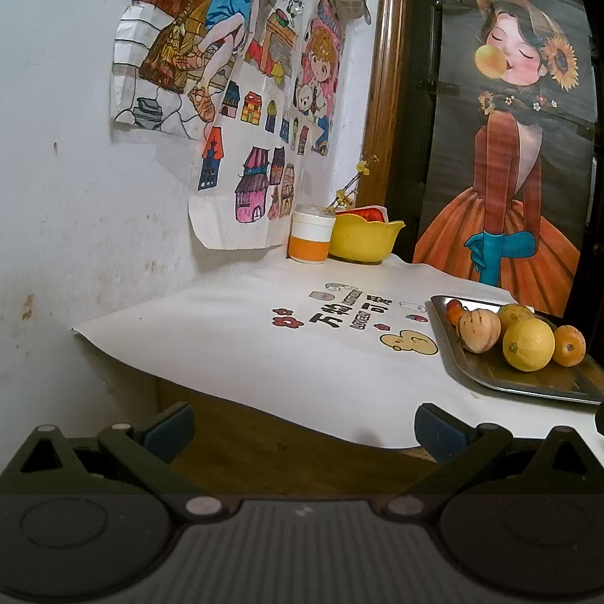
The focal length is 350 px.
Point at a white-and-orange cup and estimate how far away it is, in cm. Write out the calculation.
Location: (313, 223)
Opposite edges: (291, 231), (330, 237)
Size in the image = sqrt((330 - 291)**2 + (237 - 231)**2) = 39 px
Real size ~ 7.6 cm
Depth = focal length * real size / size in the image = 350 * 7.6 / 39 = 68.2 cm
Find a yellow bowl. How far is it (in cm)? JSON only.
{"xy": [359, 239], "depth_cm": 68.8}
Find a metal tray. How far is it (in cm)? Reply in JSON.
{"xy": [584, 382], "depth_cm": 27.8}
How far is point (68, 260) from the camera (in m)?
0.228
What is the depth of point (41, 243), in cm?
19.8
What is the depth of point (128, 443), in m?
0.081
